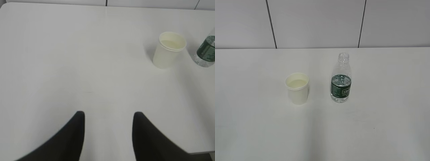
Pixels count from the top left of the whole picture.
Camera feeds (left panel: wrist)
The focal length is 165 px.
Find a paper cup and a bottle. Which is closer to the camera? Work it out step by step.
Paper cup: at (168, 49), depth ≈ 41.1 cm
Bottle: at (206, 51), depth ≈ 46.2 cm
Depths: 41.1 < 46.2
Answer: paper cup
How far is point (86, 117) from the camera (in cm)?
35.9
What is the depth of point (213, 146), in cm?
34.6
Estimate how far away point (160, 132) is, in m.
0.090
